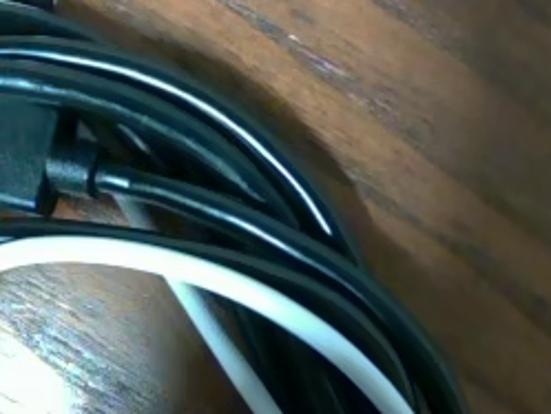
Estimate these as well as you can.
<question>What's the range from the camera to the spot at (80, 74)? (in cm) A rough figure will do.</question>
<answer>Estimated at 9 cm.</answer>
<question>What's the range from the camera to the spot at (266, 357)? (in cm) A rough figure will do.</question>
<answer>Estimated at 9 cm.</answer>
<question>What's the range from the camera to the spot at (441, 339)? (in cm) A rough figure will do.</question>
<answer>Estimated at 10 cm.</answer>
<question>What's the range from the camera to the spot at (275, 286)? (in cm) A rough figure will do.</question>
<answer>Estimated at 8 cm.</answer>
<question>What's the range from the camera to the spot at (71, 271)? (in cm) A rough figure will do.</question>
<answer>Estimated at 10 cm.</answer>
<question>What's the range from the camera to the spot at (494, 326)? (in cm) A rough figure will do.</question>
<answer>Estimated at 10 cm.</answer>
